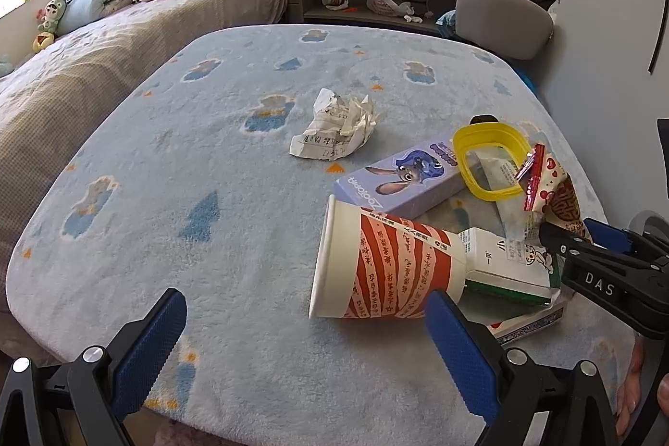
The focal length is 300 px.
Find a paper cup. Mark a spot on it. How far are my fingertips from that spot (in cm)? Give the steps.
Where the fingertips would meet: pixel (305, 294), depth ≈ 13.1 cm
Paper cup: pixel (379, 265), depth ≈ 13.6 cm
Forward = object depth − fingertip depth = 13.6 − 13.1 = 0.5 cm
Right of the fingertips ≈ 3.5 cm
Down from the fingertips ≈ -1.2 cm
Distance = √(forward² + right² + down²) = √(0.5² + 3.5² + (-1.2)²) = 3.7 cm
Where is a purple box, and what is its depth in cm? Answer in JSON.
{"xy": [409, 182], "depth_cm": 20.6}
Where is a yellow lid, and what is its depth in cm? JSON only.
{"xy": [478, 135], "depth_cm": 21.4}
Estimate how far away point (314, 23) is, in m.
1.135
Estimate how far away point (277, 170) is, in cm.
26.4
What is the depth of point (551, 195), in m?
0.146
